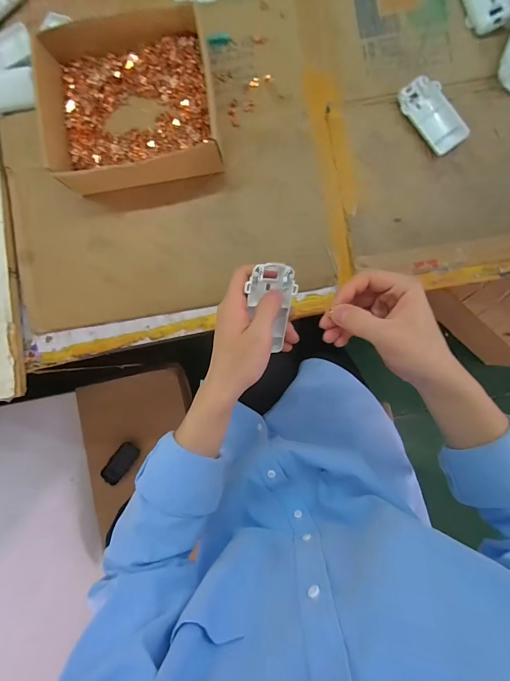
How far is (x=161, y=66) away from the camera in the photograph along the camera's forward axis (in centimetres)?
44.5

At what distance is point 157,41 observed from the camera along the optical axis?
436mm

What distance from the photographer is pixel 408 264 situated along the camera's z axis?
43.4 centimetres

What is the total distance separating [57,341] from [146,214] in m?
0.22

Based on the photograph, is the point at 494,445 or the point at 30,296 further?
the point at 30,296

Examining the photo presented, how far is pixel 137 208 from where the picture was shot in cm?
46.9

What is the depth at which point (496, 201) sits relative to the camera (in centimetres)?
42.6

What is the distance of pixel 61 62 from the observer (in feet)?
1.43

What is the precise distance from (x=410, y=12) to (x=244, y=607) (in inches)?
26.94

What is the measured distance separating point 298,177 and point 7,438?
68.9cm

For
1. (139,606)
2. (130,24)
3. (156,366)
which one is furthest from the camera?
(156,366)

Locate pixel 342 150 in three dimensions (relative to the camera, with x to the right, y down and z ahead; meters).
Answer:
(0.113, -0.245, 0.442)

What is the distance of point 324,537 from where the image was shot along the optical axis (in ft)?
1.18

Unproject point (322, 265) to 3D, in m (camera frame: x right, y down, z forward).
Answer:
(0.088, -0.098, 0.446)

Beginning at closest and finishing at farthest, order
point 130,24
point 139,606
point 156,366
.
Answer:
1. point 139,606
2. point 130,24
3. point 156,366

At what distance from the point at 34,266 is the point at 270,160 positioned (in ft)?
1.17

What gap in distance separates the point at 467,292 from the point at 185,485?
2.647 ft

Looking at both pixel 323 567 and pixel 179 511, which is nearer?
pixel 323 567

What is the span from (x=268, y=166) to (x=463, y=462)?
0.42 metres

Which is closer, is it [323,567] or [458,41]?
[323,567]

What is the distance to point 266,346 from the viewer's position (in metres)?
0.33

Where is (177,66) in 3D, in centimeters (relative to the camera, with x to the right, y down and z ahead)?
(-9.9, -35.1, 44.1)

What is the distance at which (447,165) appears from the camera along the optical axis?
0.43 m
